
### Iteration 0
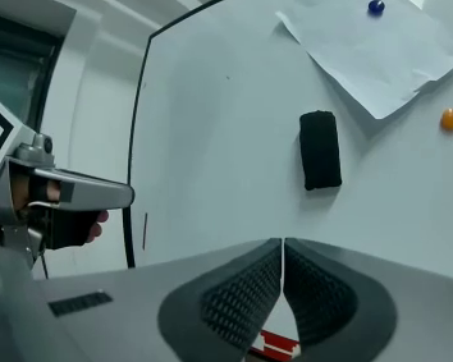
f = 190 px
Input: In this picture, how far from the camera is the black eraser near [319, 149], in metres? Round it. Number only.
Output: 0.24
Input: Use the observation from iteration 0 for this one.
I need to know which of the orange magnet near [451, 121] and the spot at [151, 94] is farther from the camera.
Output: spot at [151, 94]
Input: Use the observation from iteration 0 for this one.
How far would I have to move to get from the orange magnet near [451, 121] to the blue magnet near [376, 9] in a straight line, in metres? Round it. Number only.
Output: 0.22

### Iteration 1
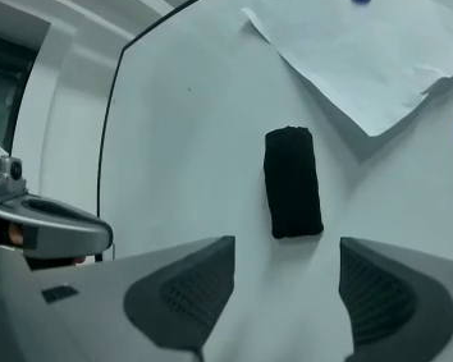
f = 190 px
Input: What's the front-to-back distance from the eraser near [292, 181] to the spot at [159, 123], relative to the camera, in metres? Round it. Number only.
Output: 0.21
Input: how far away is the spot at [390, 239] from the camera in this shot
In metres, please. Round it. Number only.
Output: 0.15
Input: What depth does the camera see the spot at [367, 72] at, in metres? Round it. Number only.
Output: 0.15
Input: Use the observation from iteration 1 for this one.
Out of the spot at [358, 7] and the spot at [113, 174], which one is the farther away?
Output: spot at [113, 174]

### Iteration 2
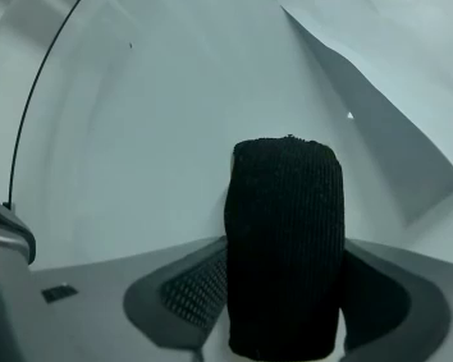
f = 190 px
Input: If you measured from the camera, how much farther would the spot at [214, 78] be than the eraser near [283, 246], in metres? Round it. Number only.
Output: 0.05
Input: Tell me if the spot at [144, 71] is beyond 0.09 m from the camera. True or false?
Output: True
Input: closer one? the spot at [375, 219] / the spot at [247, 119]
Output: spot at [375, 219]
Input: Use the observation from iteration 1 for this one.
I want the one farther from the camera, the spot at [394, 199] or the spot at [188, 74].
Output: spot at [188, 74]
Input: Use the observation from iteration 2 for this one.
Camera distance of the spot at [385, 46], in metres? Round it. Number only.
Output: 0.08
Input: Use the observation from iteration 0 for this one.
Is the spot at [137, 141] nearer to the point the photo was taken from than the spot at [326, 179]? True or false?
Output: False
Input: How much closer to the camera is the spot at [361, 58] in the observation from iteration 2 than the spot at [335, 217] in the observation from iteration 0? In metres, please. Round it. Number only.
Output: 0.18
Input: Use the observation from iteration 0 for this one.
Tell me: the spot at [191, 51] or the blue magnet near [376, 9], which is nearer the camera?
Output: blue magnet near [376, 9]
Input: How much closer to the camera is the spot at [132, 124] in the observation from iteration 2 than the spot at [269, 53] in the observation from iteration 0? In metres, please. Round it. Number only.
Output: 0.14
